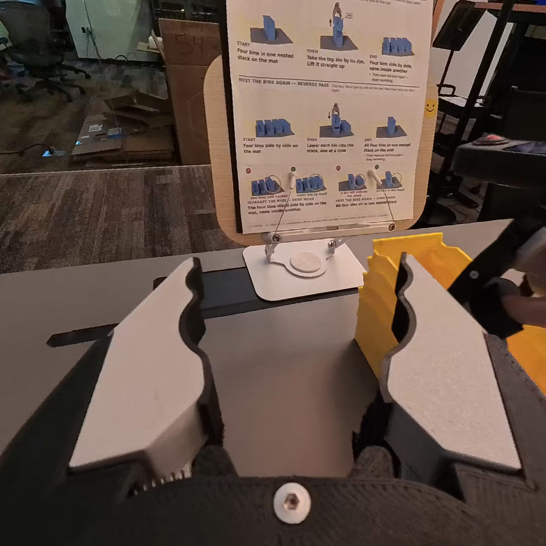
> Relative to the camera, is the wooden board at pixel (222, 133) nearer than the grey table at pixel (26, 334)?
Yes
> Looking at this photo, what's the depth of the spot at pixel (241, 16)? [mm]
369 millimeters
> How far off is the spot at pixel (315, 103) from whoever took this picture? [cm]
42.1 centimeters
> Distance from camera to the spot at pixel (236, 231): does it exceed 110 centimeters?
No
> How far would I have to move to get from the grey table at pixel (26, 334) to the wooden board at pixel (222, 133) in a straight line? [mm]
393 millimeters
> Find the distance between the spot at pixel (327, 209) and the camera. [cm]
46.8 centimeters
